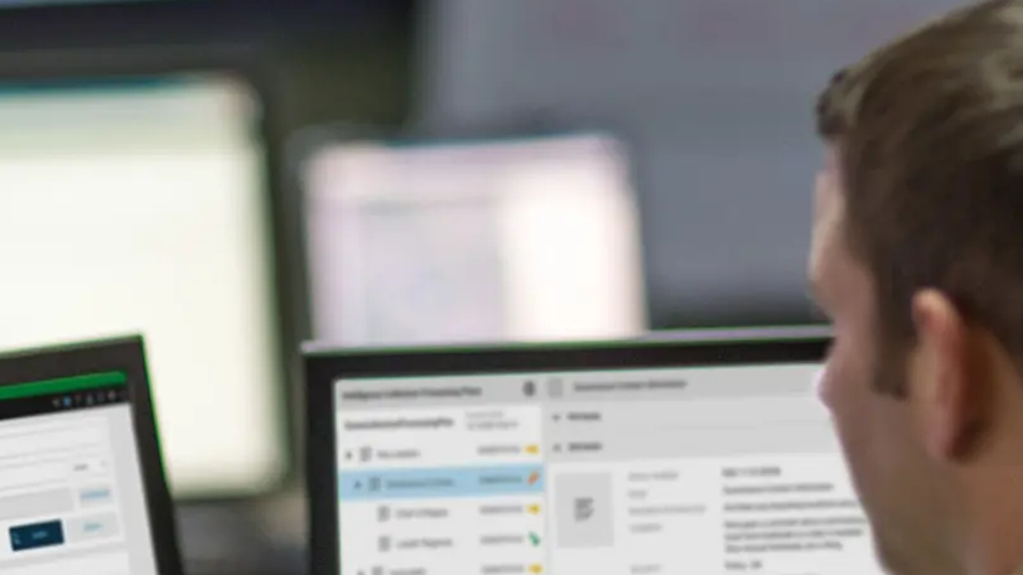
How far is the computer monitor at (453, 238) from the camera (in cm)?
398.7
